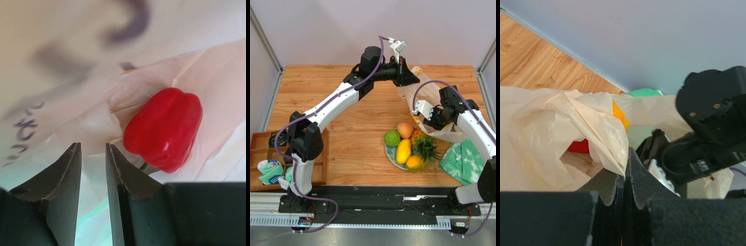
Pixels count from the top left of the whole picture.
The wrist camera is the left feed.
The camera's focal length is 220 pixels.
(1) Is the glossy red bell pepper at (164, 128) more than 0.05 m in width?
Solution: Yep
